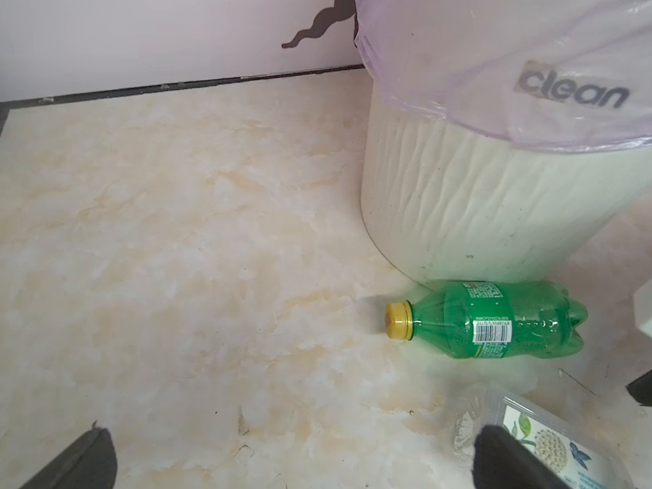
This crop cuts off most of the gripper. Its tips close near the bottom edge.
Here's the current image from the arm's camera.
how much left or right till im lined up with the yellow cap at pixel (x=399, y=321)
(A) 96 millimeters to the left (B) 96 millimeters to the right
Answer: B
How far in the gripper's pointing direction does the cream ribbed bin at pixel (x=476, y=204) lie beyond the fingertips?
(A) 1523 millimeters (B) 766 millimeters (C) 385 millimeters (D) 194 millimeters
Answer: D
In this picture, how far from the camera is the yellow cap at pixel (x=399, y=321)?
(A) 162 millimeters (B) 41 millimeters (C) 324 millimeters (D) 81 millimeters
Answer: C
